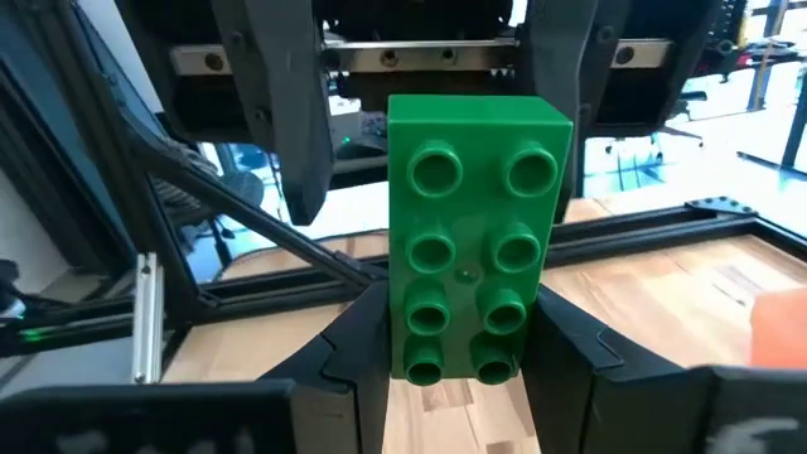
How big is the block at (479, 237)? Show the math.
Real size ≈ 6.4 cm
Opposite edges: (479, 96), (479, 380)
Apparent size = 380 - 96 = 284 px
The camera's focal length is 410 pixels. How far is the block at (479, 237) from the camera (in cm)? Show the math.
Distance = focal length * real size / apparent size = 410 * 6.4 / 284 = 9.2 cm
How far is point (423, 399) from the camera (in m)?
0.362
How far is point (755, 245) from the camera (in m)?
0.502
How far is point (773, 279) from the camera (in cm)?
44.5
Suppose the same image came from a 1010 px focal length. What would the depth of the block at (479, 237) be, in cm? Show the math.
Distance = focal length * real size / apparent size = 1010 * 6.4 / 284 = 22.8 cm
